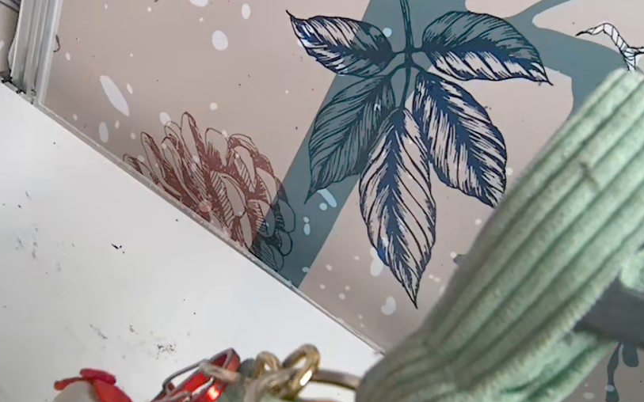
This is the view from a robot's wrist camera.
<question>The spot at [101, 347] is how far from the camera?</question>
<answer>488 mm</answer>
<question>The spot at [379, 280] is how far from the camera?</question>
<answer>726 mm</answer>
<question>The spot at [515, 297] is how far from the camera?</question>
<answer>107 mm</answer>
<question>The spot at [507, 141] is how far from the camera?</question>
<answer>611 mm</answer>
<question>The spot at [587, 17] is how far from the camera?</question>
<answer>546 mm</answer>
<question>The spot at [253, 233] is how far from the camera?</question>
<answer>759 mm</answer>
